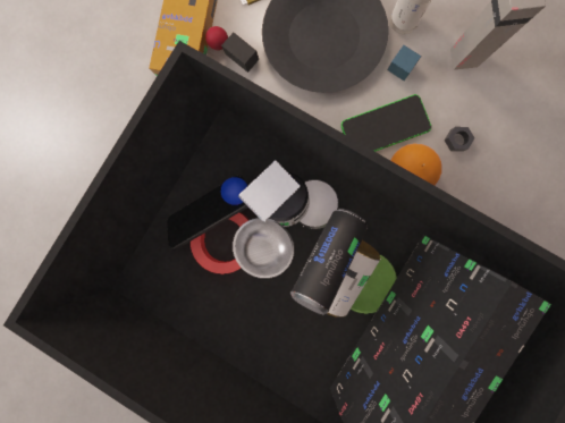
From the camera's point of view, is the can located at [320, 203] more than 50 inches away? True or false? false
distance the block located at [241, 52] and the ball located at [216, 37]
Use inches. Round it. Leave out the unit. 2
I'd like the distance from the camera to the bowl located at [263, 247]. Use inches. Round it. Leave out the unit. 22
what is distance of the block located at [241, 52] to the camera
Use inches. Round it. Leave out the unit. 25
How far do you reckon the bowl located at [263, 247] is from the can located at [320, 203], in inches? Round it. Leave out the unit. 5
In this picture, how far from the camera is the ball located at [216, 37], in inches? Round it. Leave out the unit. 25
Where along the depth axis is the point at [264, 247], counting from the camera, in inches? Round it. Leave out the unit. 22
